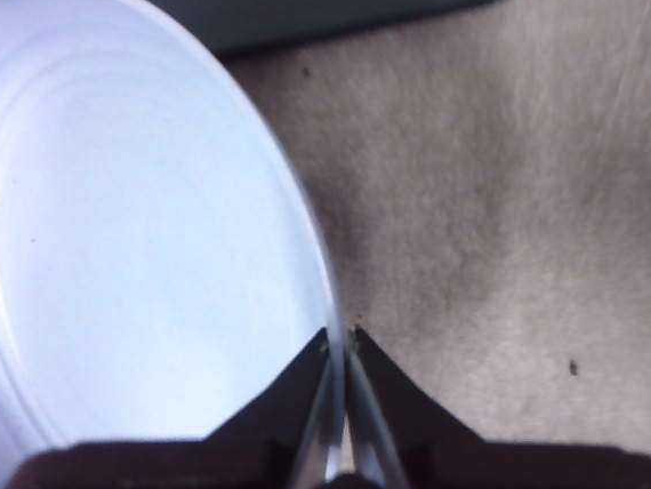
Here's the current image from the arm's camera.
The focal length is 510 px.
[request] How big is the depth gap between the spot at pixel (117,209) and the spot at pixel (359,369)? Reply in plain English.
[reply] 7.5 cm more distance.
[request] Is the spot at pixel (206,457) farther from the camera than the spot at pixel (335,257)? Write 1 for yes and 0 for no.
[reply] 0
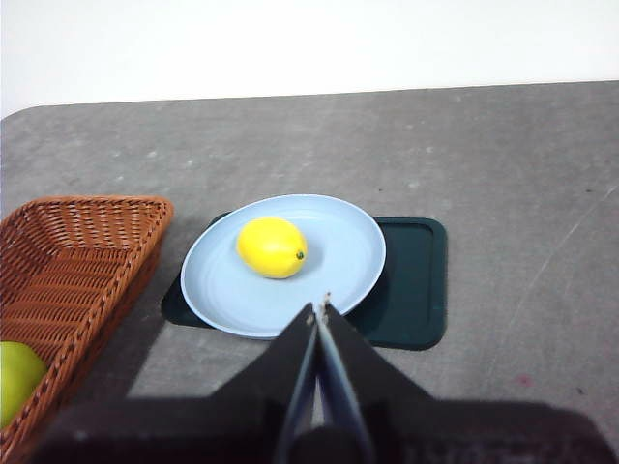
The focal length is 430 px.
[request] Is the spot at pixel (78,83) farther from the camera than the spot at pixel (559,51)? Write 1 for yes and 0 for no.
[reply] 1
